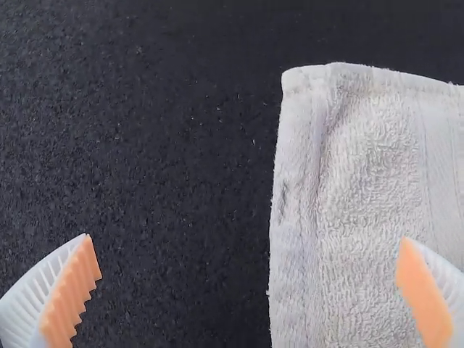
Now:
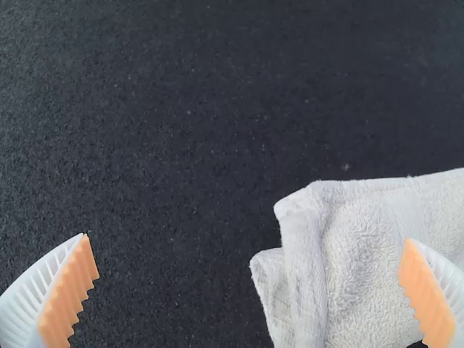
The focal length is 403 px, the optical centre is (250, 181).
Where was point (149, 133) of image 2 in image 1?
out of view
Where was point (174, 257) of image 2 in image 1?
out of view
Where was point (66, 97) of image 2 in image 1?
hidden
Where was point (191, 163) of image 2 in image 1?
out of view
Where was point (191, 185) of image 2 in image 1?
out of view
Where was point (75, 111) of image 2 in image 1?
hidden
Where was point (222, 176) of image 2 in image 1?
out of view
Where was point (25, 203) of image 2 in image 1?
out of view
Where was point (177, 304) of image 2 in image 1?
out of view
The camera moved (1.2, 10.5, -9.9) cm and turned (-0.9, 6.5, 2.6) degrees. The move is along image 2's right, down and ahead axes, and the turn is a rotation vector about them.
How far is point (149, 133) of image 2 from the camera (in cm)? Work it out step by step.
Match in image 1: out of view, so can't triangulate
Depth by eye ≈ 22.5 cm
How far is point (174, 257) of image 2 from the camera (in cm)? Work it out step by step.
Match in image 1: out of view, so can't triangulate
Depth by eye ≈ 20.5 cm
